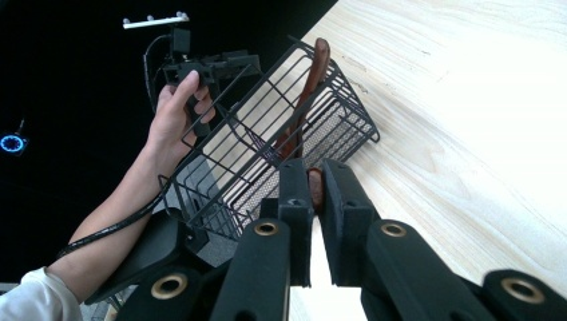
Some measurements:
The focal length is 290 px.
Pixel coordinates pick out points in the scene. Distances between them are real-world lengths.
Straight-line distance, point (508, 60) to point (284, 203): 34.0 cm.
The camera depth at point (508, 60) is 29.8 cm.
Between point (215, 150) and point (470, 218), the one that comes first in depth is point (470, 218).
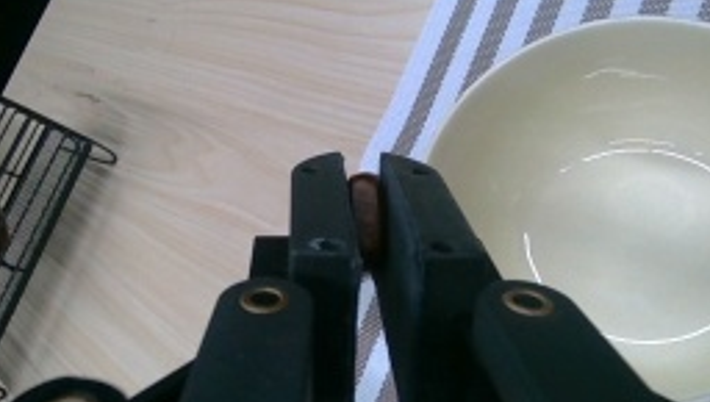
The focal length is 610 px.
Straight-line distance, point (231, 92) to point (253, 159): 6.1 cm.
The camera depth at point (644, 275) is 22.8 cm.
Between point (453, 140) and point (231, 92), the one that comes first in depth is point (453, 140).
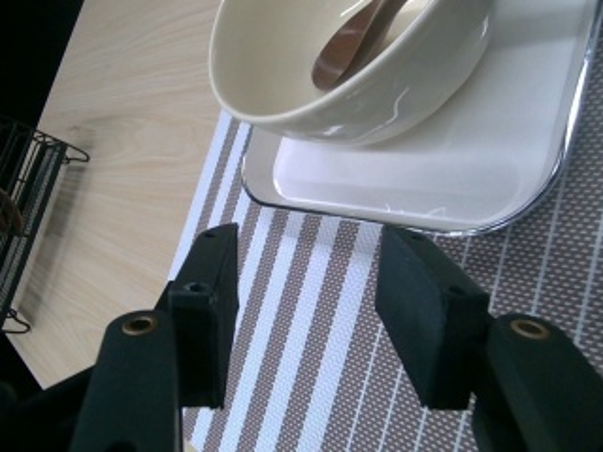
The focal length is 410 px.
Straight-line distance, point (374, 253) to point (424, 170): 4.1 cm.
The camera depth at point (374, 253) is 18.3 cm.
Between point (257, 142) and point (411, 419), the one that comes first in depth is point (411, 419).
